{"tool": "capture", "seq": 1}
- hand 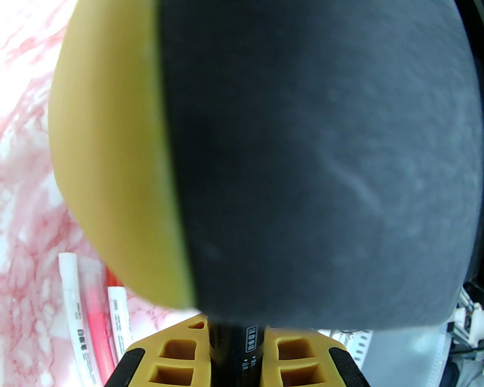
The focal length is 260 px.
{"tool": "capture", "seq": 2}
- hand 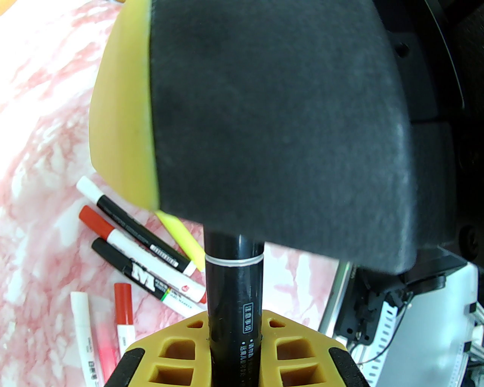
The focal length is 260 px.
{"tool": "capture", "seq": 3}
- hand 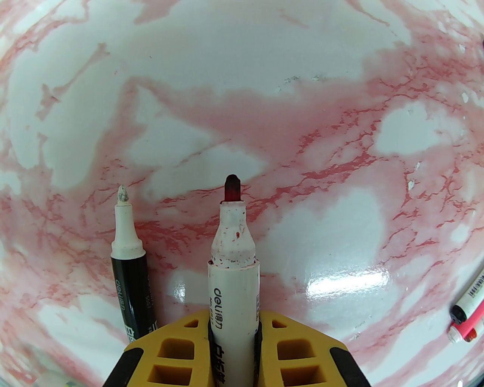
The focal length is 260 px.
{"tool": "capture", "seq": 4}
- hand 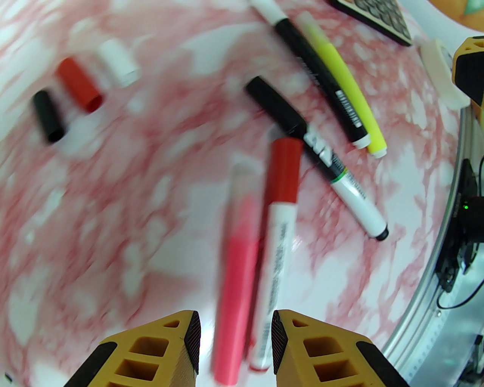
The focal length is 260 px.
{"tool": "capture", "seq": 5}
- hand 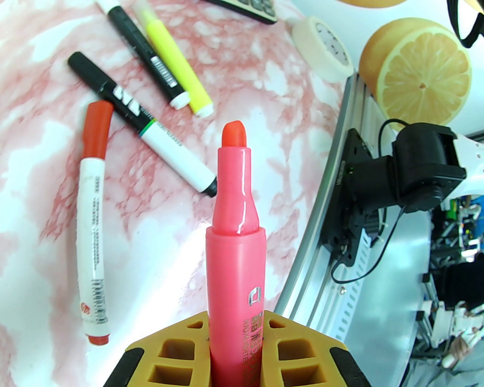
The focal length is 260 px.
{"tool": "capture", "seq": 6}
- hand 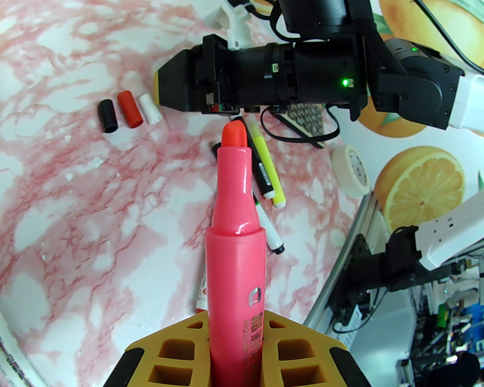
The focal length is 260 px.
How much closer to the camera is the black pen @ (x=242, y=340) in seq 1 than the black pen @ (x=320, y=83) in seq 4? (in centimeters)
10.4

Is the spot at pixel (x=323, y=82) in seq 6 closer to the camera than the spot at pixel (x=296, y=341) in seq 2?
No

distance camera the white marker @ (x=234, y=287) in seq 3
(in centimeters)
6.9

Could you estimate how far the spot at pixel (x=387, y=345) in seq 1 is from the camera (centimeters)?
28.6

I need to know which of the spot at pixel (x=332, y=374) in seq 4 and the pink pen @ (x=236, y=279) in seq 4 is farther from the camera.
pink pen @ (x=236, y=279) in seq 4

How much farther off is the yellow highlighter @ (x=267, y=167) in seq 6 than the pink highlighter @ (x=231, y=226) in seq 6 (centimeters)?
27.3

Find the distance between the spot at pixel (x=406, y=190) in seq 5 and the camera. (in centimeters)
21.8

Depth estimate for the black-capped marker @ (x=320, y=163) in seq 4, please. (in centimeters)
15.1

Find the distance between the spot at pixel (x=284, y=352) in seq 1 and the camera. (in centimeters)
7.4

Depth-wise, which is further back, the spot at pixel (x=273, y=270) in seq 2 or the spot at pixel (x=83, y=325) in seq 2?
spot at pixel (x=273, y=270) in seq 2

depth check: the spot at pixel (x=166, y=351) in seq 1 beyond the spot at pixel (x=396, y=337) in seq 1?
No

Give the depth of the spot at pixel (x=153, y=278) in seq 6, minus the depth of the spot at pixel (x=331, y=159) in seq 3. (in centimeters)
10.6

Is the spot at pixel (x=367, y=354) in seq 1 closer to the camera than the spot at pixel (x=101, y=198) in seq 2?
No

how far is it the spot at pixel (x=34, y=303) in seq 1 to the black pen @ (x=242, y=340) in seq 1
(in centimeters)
20.4

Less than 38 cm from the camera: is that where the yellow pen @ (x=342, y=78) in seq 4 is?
Yes

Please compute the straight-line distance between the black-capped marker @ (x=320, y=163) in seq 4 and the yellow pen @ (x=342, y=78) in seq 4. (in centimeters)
7.5

